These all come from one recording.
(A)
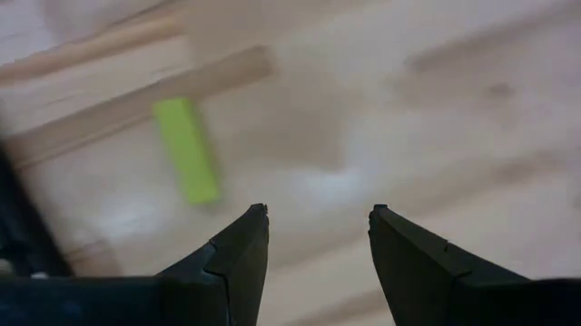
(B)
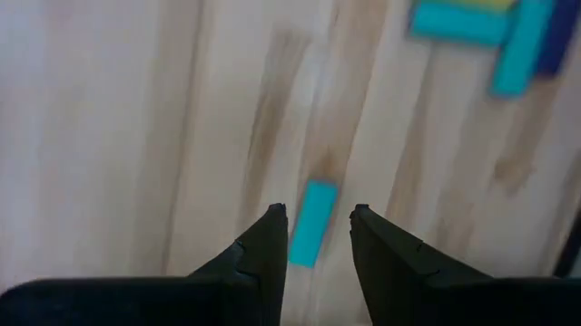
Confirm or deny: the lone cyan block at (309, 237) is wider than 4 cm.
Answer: no
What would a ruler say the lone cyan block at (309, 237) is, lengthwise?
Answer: approx. 7.8 cm
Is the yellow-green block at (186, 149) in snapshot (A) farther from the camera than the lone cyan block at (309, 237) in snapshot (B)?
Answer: no
